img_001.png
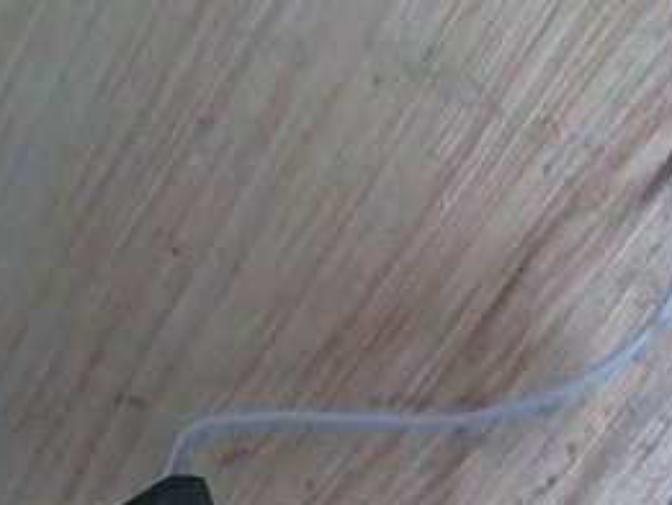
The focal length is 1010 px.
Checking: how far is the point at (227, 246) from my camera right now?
15.0 centimetres
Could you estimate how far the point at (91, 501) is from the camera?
15.7 centimetres
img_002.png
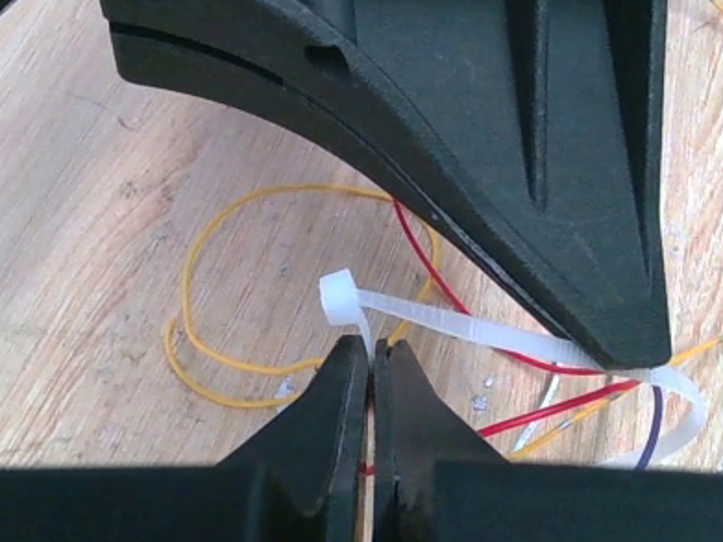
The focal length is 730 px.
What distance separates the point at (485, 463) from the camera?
3.5 centimetres
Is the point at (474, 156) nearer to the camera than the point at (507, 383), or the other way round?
the point at (474, 156)
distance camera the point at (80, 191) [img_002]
31.9 centimetres
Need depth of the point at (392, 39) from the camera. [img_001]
14.6 centimetres
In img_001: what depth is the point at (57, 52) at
14.2 centimetres
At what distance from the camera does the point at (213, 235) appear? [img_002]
28.3 centimetres
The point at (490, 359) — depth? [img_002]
22.3 centimetres
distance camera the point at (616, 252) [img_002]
13.3 centimetres
